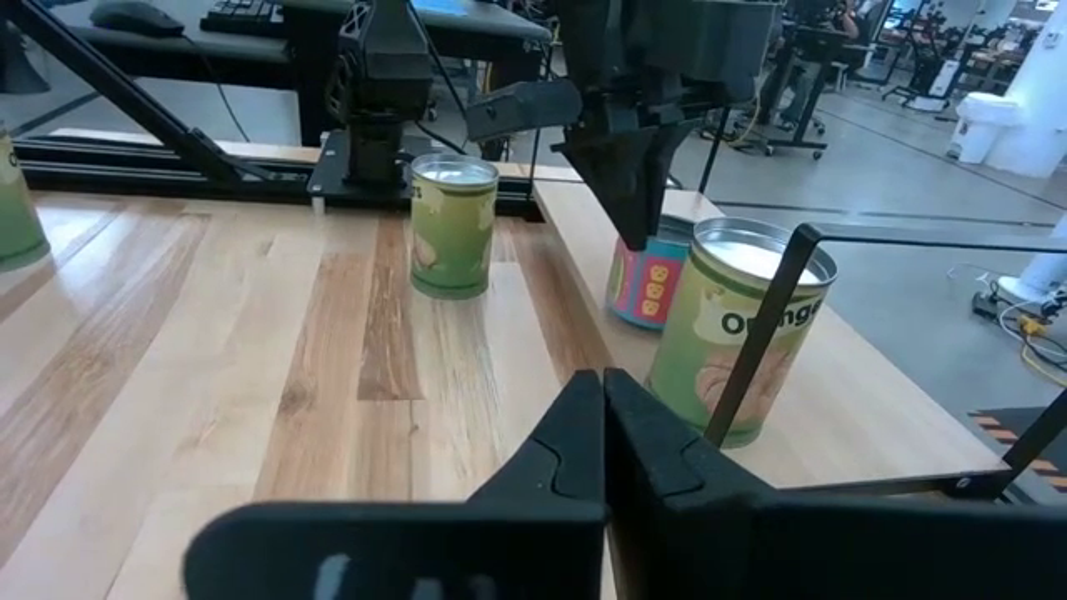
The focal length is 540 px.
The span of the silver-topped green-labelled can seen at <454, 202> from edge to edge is 6.1 cm.
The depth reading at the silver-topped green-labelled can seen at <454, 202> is 40.2 cm.
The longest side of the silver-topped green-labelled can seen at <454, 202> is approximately 11.3 cm.
